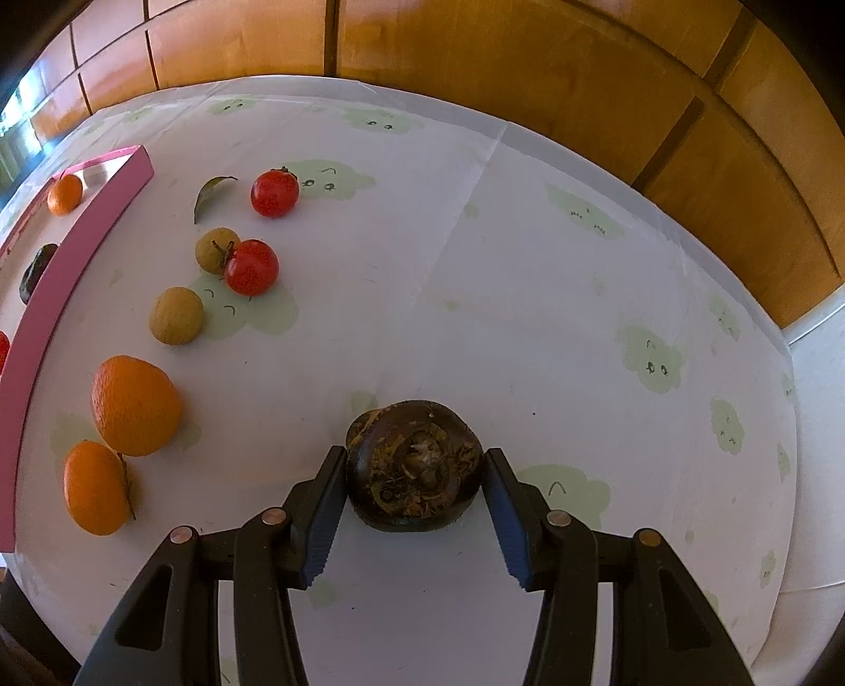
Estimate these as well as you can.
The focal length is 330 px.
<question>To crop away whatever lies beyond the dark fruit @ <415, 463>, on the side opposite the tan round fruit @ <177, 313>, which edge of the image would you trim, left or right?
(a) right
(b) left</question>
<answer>(a) right</answer>
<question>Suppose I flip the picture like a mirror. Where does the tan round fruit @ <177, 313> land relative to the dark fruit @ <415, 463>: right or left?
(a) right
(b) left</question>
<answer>(a) right</answer>
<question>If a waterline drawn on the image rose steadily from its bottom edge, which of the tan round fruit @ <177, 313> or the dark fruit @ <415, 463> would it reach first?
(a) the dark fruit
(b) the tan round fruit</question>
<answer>(a) the dark fruit</answer>
